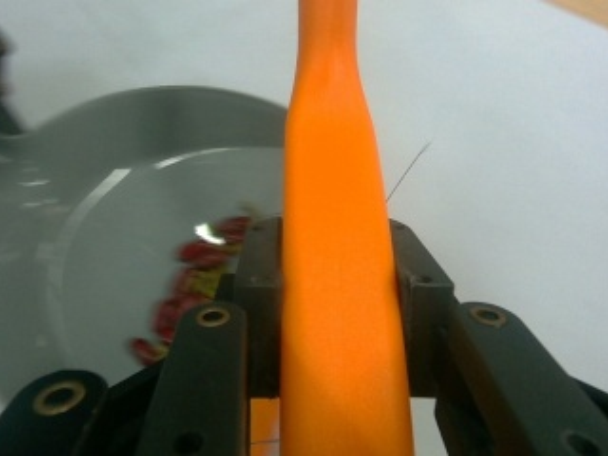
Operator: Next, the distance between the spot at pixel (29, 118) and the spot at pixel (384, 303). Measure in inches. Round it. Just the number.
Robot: 11
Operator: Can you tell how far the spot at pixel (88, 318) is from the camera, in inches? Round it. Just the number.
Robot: 7
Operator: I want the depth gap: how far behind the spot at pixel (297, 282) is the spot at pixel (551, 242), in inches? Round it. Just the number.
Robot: 5
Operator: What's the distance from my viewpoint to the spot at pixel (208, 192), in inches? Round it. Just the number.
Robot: 9
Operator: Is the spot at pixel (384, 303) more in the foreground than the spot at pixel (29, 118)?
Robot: Yes.
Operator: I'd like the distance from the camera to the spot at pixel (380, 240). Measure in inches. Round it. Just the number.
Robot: 3
